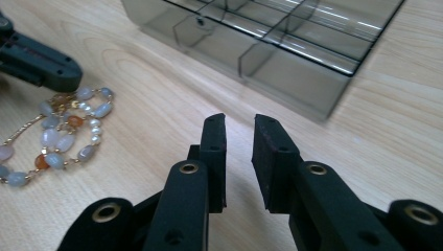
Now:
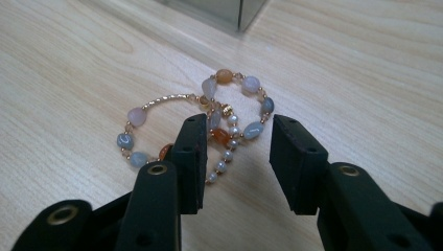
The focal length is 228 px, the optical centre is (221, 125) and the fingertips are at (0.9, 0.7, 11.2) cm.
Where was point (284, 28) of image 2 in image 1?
[371, 119]
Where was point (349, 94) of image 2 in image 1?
out of view
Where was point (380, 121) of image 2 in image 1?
out of view
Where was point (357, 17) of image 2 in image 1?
out of view
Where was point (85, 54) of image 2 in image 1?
[161, 126]
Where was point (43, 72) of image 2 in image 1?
[121, 139]
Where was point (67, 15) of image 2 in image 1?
[150, 86]
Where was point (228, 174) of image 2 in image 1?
out of view
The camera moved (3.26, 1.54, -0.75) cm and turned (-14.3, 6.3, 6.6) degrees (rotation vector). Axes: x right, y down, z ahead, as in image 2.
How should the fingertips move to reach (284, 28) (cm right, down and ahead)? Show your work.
Same point in image 1: (371, 119)
Lens distortion: small
Without the rotation = (371, 119) rotated by (14.3, -6.3, -6.6) degrees = (338, 47)
Disparity in x = 338 - 284 = 54 px
Pixels from centre = 338 - 221 = 117 px
Depth = (focal length × move right - pixels from centre × move ahead) / disparity = (228 × 3.26 - 117 × (-0.75)) / 54 = (743.28 - (-87.75)) / 54 = 831.03 / 54 = 15.4 cm
Right of the camera = (x - centre x) × depth / focal length = (284 - 221) × 15.4 / 228 = 4.3 cm
Down from the camera = (y - centre y) × depth / focal length = (28 - 125) × 15.4 / 228 = -6.6 cm
Offset = (right, down, depth) - fingertips = (4.3, -6.6, 15.4) - (0.9, 0.7, 11.2) = (3.4, -7.3, 4.2) cm
Would the fingertips close on that exact spot? no
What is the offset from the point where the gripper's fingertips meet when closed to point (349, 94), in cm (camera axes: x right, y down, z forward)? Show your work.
Same point in image 1: out of view, so can't triangulate
Estimated depth ≈ 13.3 cm
Right of the camera = (x - centre x) × depth / focal length = (349 - 221) × 13.3 / 228 = 7.5 cm
Down from the camera = (y - centre y) × depth / focal length = (94 - 125) × 13.3 / 228 = -1.8 cm
Offset = (right, down, depth) - fingertips = (7.5, -1.8, 13.3) - (0.9, 0.7, 11.2) = (6.6, -2.5, 2.1) cm
Would the fingertips close on that exact spot? no
